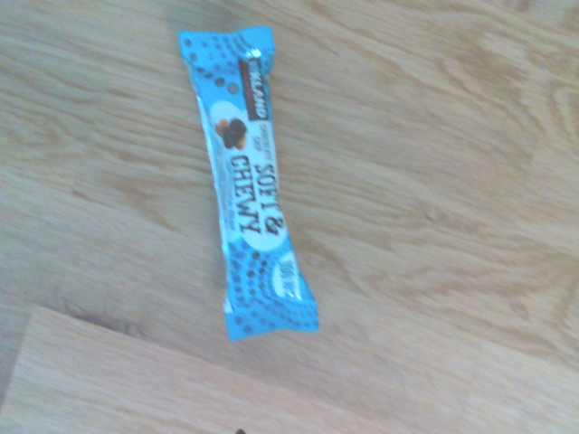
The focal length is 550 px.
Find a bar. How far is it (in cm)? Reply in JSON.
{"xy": [253, 183], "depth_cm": 24.1}
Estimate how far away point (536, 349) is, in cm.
26.6
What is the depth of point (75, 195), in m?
0.25
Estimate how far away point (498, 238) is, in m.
0.27
